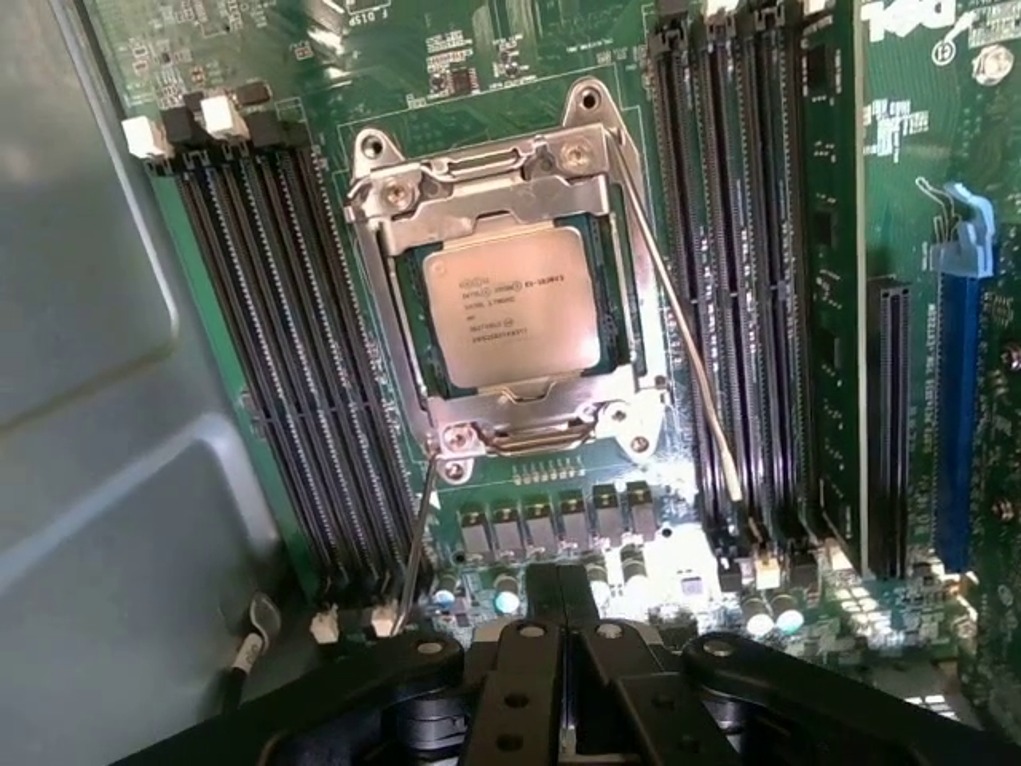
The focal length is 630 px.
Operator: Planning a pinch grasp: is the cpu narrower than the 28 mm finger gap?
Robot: no
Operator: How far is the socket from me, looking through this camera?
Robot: roughly 175 mm
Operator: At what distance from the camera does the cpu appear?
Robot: roughly 166 mm
